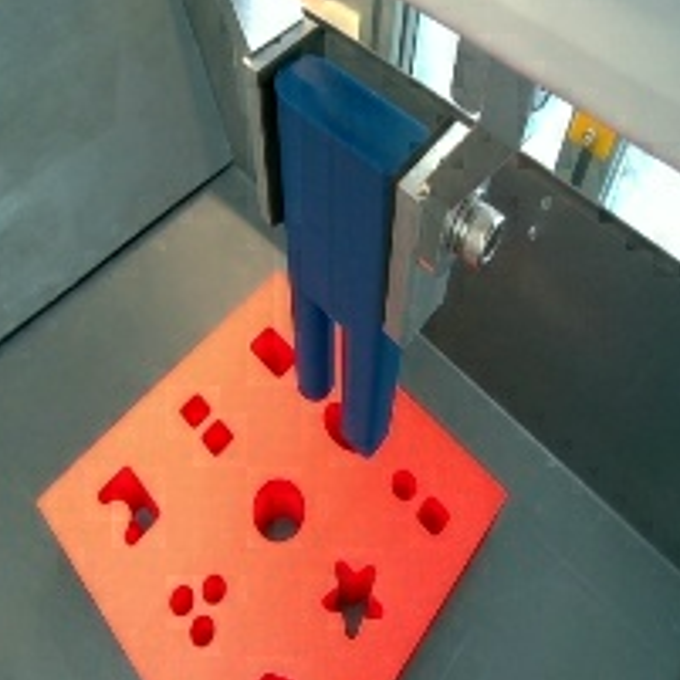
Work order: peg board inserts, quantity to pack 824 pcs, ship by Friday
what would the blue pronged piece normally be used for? fitting into matching holes
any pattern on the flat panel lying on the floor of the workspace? cut-out holes in various shapes
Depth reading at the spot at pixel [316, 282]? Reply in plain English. Looks like 15.4 centimeters.
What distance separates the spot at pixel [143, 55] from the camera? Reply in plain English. Approximately 54.7 centimeters.
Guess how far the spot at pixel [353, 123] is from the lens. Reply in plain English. About 11.9 centimeters.
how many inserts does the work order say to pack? The work order says to pack 824 pcs.
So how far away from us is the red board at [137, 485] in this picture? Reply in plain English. It's about 37.0 centimeters away.
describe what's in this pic A metal gripper holds a blue two-pronged piece over a red-orange board with variously shaped holes, on a grey surface.
